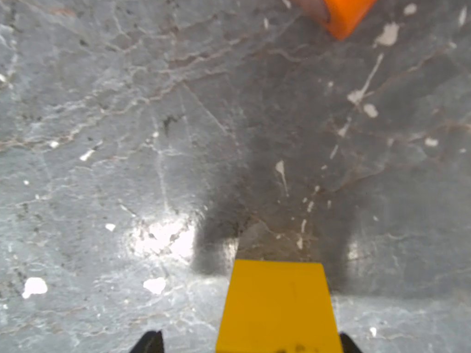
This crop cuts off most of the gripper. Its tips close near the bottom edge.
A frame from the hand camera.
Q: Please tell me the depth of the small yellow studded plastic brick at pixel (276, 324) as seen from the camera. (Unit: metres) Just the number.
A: 0.09
